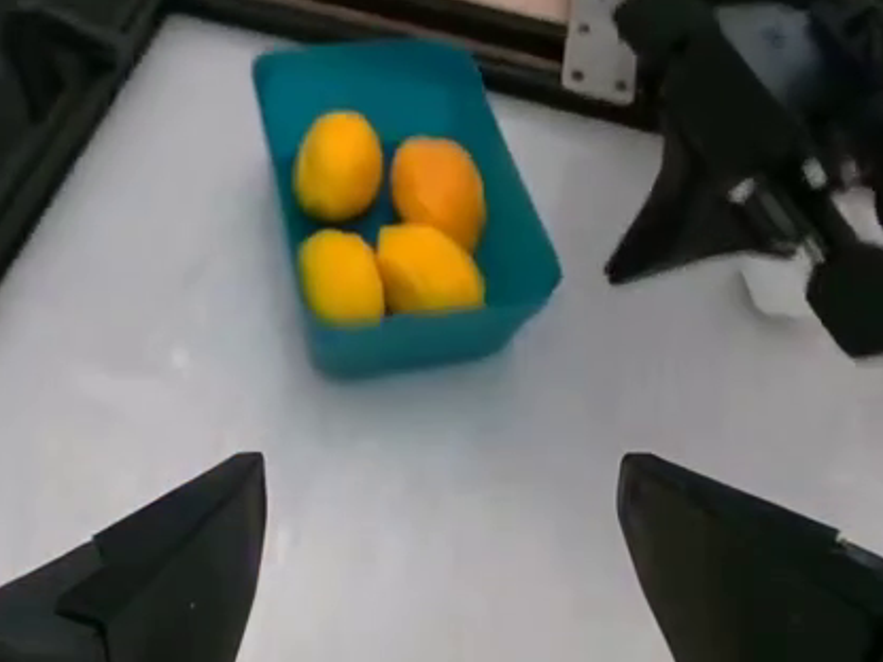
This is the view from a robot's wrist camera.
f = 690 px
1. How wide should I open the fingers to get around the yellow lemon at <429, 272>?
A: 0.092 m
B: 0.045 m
B
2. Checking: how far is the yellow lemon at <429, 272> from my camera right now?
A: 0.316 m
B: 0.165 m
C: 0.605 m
A
